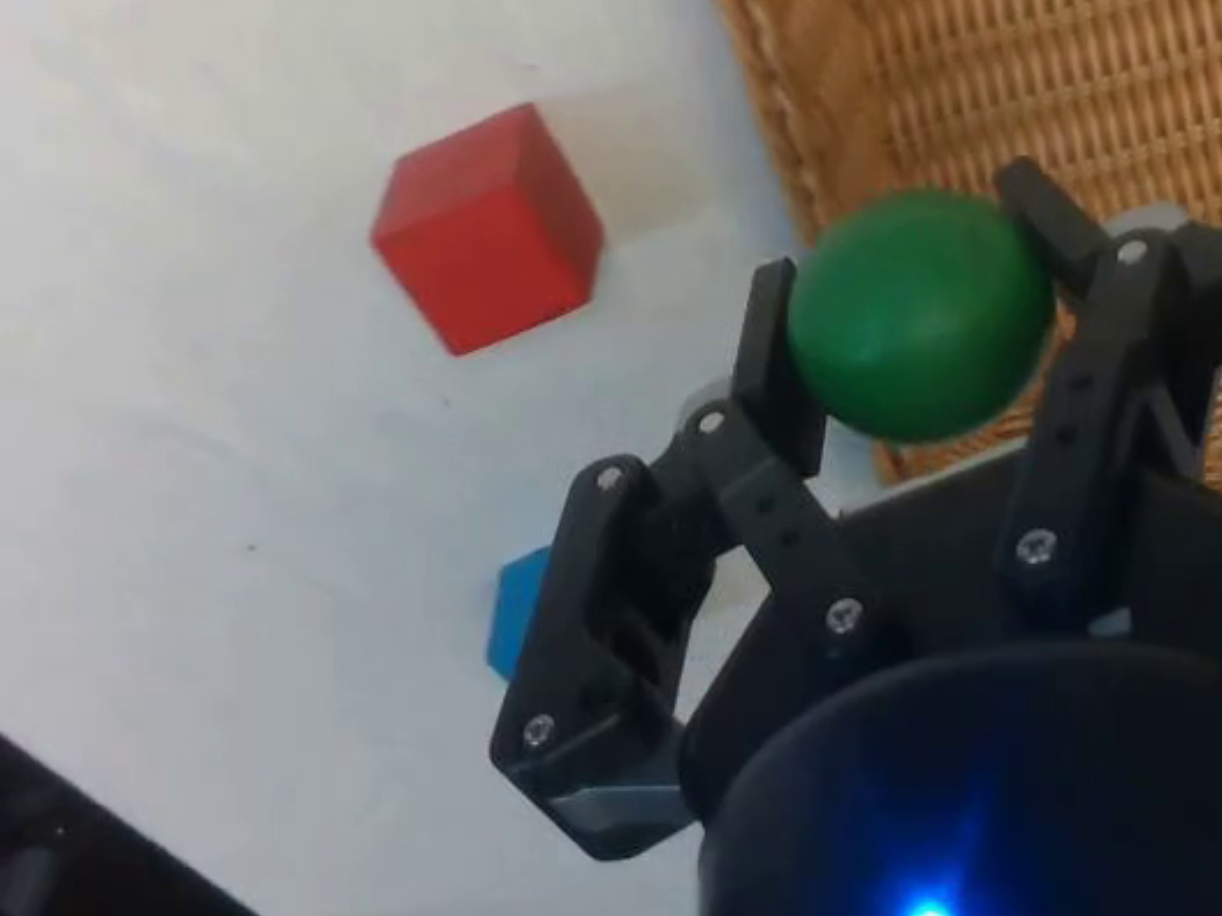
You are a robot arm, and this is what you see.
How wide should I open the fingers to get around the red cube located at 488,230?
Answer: roughly 2.6in
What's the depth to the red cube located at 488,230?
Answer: roughly 16.2in
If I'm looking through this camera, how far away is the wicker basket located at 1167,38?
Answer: roughly 16.3in
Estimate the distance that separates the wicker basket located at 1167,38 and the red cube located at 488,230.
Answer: roughly 8.1in
